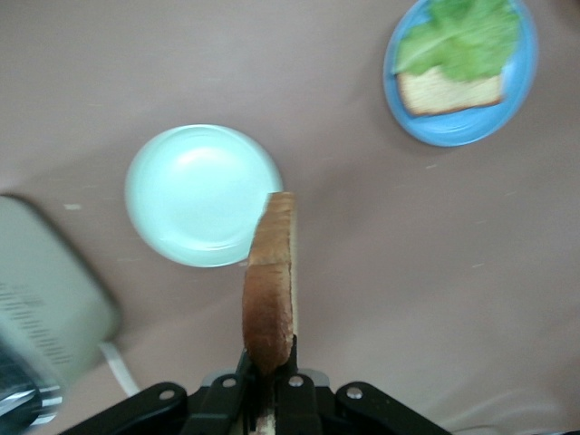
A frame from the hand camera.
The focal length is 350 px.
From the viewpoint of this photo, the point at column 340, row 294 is 56.4cm away.
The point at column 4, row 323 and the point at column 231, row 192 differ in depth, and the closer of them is the point at column 4, row 323.
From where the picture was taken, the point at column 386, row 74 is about 45.5cm away.
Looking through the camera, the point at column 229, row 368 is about 58.7cm away.
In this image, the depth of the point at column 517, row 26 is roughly 43.6cm.
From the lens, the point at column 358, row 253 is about 54.5cm away.
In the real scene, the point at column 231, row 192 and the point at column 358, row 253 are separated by 21.4cm, point to point.
